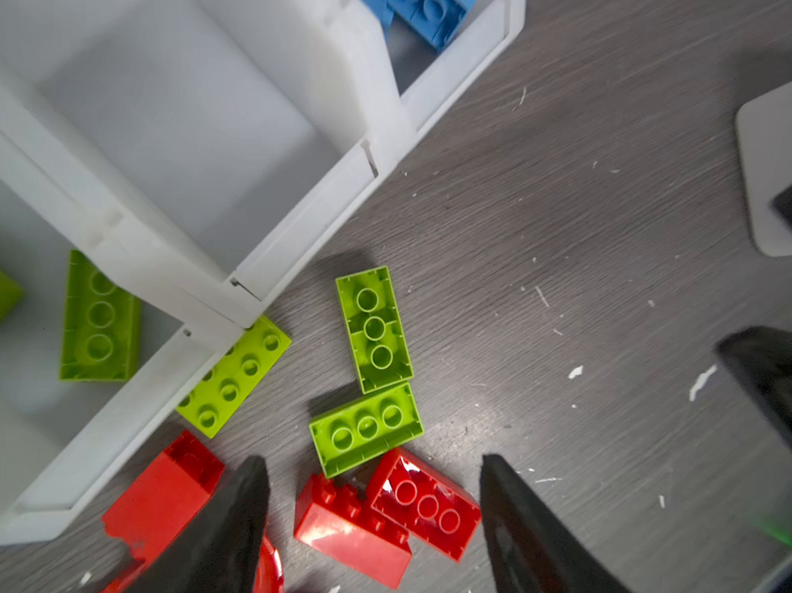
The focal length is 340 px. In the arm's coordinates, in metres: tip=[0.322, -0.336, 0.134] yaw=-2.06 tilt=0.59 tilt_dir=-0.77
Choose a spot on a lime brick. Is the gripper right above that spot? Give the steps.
Lime brick: pixel (376, 422)
Spot straight below the gripper: (333, 393)
Offset right in the picture: about 0.025 m
Offset up in the picture: about -0.015 m
Picture right, in the arm's axes = (cos(yaw), sin(yaw)) = (cos(-2.06), sin(-2.06)) = (-0.470, -0.883)
Picture up, in the arm's axes = (-sin(yaw), cos(yaw)) = (0.883, -0.470)
Move = offset right * picture right + offset up * picture up = 0.025 * (-0.470, -0.883) + (-0.015) * (0.883, -0.470) = (-0.025, -0.015) m
New position = tip + move = (0.322, -0.336) + (-0.025, -0.015) = (0.297, -0.351) m
Length of the move = sqrt((-0.025)^2 + (-0.015)^2) = 0.029 m
Lined up (within 0.02 m)? 0.029 >= 0.02, so no
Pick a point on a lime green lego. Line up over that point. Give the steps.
Lime green lego: pixel (213, 402)
Spot straight below the gripper: (333, 393)
Offset right in the picture: about -0.065 m
Offset up in the picture: about 0.003 m
Picture right, in the arm's axes = (cos(yaw), sin(yaw)) = (cos(-2.06), sin(-2.06)) = (-0.470, -0.883)
Picture up, in the arm's axes = (-sin(yaw), cos(yaw)) = (0.883, -0.470)
Move = offset right * picture right + offset up * picture up = -0.065 * (-0.470, -0.883) + 0.003 * (0.883, -0.470) = (0.033, 0.056) m
New position = tip + move = (0.322, -0.336) + (0.033, 0.056) = (0.355, -0.280) m
Length of the move = sqrt(0.033^2 + 0.056^2) = 0.065 m
Lined up before moving (within 0.02 m)? 0.065 >= 0.02, so no
